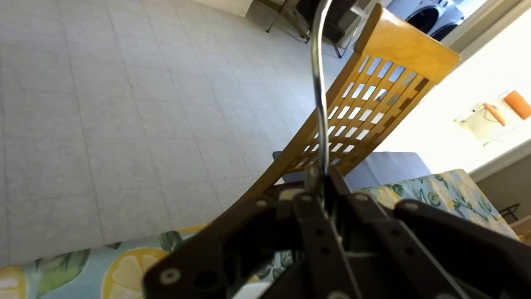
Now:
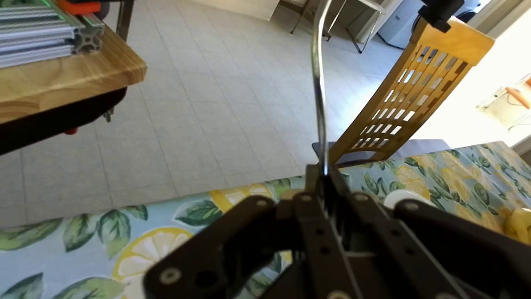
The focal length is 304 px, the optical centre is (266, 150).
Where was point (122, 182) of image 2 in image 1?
[27, 190]
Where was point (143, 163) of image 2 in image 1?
[60, 169]
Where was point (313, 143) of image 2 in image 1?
[275, 152]
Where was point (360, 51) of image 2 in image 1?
[340, 56]
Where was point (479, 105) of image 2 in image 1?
[457, 119]
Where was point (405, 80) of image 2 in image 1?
[353, 95]
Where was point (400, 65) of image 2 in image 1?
[343, 78]
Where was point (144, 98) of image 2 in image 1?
[76, 92]
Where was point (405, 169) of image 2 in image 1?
hidden
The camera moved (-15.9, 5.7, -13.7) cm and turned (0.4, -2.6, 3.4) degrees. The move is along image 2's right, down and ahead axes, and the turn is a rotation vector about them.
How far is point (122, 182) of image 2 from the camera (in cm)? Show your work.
In image 1: (27, 190)
Lens distortion: small
Corrected for the turn = (27, 190) rotated by (-0.4, 2.6, -3.4) degrees = (51, 204)
Shift in x = 51 − 122 = -71 px
Pixels from centre = 51 − 266 = -215 px
Depth = (focal length × move right − pixels from centre × move ahead) / shift = (304 × (-15.9) − (-215) × (-13.7)) / (-71) = (-4833.6 − 2945.5) / (-71) = -7779.1 / (-71) = 109.6 cm
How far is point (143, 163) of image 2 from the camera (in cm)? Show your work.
In image 1: (60, 169)
Lens distortion: small
Corrected for the turn = (60, 169) rotated by (-0.4, 2.6, -3.4) degrees = (81, 182)
Shift in x = 81 − 143 = -62 px
Pixels from centre = 81 − 266 = -185 px
Depth = (focal length × move right − pixels from centre × move ahead) / shift = (304 × (-15.9) − (-185) × (-13.7)) / (-62) = (-4833.6 − 2534.5) / (-62) = -7368.1 / (-62) = 118.8 cm
